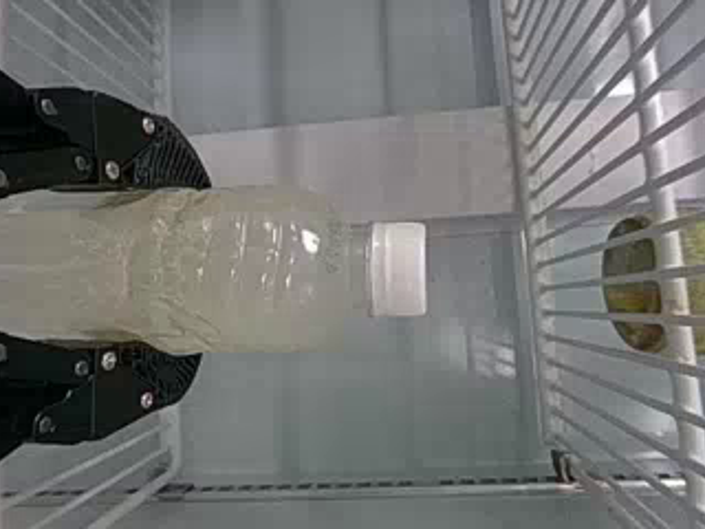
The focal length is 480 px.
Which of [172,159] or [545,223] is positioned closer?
[172,159]

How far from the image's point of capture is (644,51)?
181mm

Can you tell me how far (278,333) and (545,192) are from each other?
0.878ft

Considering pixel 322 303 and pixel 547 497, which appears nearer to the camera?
pixel 322 303

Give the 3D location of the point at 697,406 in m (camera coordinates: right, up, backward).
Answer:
(0.125, -0.052, -0.170)

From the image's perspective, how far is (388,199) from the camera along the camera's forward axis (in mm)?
365

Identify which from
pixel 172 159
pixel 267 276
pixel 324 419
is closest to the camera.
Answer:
pixel 267 276

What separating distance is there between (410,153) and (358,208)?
59mm

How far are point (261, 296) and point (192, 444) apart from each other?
0.290 meters

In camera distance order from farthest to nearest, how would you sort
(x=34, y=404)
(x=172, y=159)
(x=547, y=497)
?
(x=547, y=497) → (x=172, y=159) → (x=34, y=404)

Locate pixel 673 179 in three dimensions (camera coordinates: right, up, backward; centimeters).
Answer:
(11.7, 3.1, -17.1)

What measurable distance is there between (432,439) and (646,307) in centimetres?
20.6

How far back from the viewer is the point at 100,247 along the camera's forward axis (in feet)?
0.479

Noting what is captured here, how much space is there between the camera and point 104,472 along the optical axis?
0.360m

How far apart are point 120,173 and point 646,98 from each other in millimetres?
191

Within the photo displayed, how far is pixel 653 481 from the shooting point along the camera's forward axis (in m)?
0.200

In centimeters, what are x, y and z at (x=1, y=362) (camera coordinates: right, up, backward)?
(-7.4, -2.1, -10.1)

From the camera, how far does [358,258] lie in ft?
0.483

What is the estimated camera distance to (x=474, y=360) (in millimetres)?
369

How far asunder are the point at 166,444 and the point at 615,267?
32.6 cm

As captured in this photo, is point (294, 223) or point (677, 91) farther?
point (677, 91)

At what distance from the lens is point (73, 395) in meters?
0.121

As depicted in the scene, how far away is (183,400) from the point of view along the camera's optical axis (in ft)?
1.269
